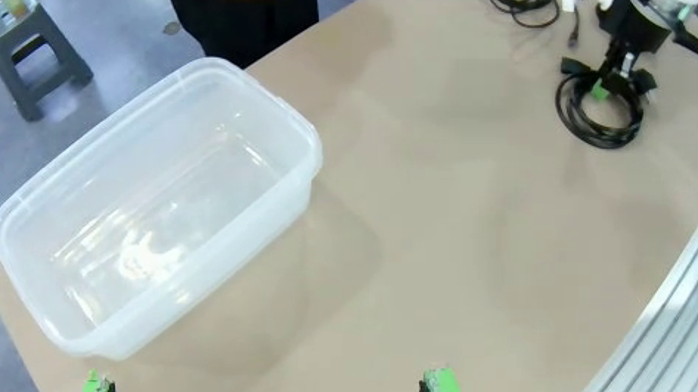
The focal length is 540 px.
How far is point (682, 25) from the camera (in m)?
0.452
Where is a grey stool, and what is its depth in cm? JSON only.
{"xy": [14, 39], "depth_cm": 167.9}
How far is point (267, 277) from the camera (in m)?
0.586
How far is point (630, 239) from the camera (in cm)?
54.1
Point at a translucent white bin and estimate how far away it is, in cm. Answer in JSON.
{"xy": [171, 193], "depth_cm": 64.3}
